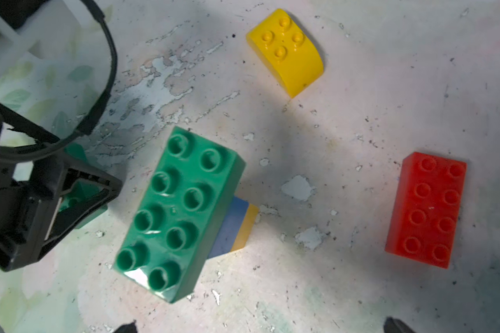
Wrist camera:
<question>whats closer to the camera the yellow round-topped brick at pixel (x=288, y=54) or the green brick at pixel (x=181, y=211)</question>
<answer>green brick</answer>
